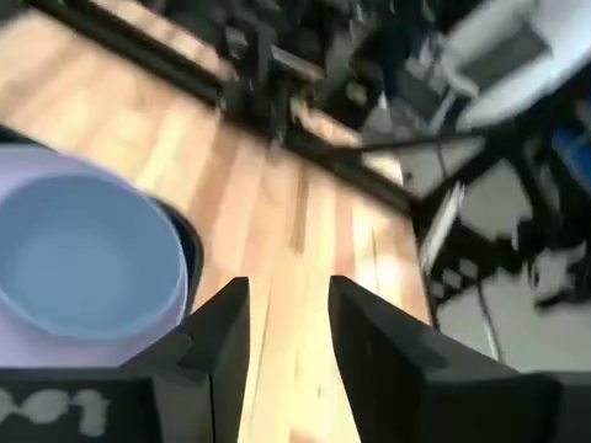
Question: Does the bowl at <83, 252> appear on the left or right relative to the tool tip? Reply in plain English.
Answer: To center on the bowl at <83, 252>, the arm must translate left.

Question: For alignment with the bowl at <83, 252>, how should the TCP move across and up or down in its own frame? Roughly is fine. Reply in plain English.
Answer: The in-plane displacement from the gripper axis to the bowl at <83, 252> amounts to 7 in to the left and 4 in down.

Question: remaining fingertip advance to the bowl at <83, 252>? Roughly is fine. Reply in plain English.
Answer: Along where the gripper points, the separation between its tips and the bowl at <83, 252> is 10 in.

